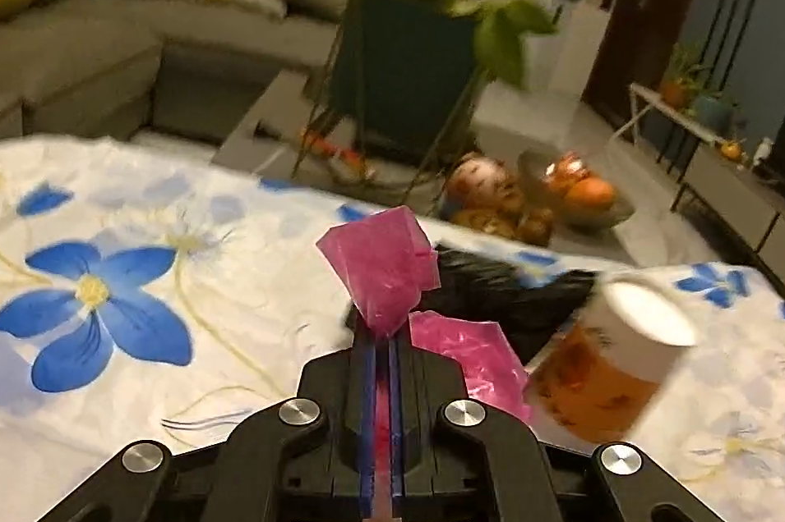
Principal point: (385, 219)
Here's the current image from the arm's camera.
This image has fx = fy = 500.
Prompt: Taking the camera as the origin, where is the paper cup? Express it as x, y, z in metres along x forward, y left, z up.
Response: (0.192, -0.097, -0.071)

